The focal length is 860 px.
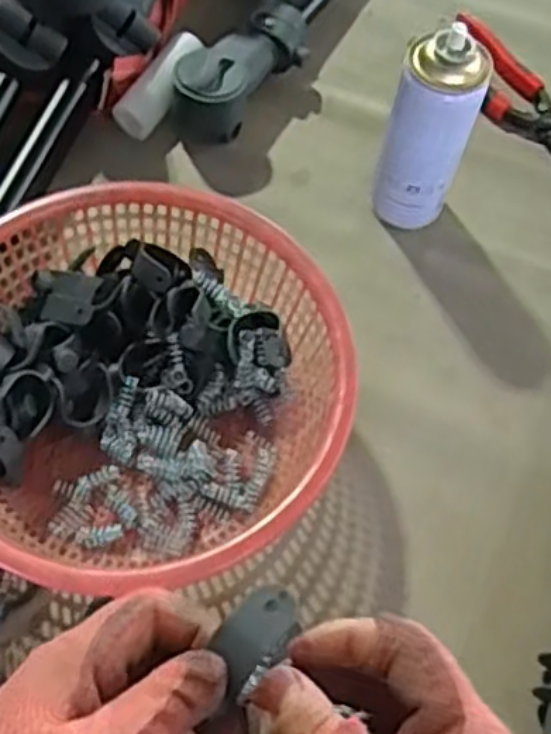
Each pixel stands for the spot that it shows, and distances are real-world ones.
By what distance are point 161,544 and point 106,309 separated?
0.179m

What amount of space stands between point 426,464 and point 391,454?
0.028 meters

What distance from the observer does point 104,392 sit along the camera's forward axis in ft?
2.089

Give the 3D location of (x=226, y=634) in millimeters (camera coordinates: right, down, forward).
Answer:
(-17, 94, 300)

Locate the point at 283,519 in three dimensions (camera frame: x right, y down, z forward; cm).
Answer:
(0.5, 9.4, 52.9)

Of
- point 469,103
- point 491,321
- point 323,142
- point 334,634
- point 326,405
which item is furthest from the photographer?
point 323,142

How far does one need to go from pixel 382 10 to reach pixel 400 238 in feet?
0.944

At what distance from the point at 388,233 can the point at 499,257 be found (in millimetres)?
99

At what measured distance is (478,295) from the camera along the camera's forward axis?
74.8 centimetres

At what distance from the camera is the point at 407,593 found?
60.6 centimetres

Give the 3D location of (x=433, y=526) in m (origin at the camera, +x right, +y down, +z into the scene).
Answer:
(0.116, 0.117, 0.636)

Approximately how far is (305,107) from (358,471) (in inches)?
14.62

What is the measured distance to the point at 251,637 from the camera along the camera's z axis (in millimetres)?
298

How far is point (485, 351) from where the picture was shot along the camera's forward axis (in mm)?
719

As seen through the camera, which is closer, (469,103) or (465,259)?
(469,103)

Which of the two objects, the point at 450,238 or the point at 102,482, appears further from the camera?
the point at 450,238

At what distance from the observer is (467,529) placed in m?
0.636

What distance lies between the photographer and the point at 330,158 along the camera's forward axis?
804 mm

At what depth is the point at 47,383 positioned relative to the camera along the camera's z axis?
60.6 cm

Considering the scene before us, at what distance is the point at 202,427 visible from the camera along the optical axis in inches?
25.44

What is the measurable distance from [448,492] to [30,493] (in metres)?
0.311

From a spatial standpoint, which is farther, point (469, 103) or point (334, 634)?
point (469, 103)

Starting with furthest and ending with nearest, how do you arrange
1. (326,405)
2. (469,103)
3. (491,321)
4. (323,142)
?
(323,142) > (491,321) > (469,103) > (326,405)
